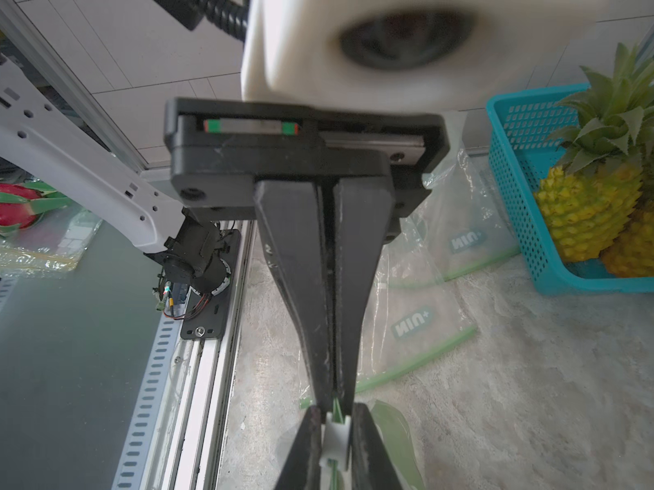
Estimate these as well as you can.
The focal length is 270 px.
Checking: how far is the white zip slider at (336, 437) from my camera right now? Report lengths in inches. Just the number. 3.8
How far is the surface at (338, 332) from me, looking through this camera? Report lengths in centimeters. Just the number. 10.3
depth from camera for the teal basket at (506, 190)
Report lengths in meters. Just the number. 0.458
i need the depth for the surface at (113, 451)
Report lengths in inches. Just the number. 15.5
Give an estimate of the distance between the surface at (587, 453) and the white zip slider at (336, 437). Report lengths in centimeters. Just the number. 41.2
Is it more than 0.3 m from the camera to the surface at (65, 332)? yes
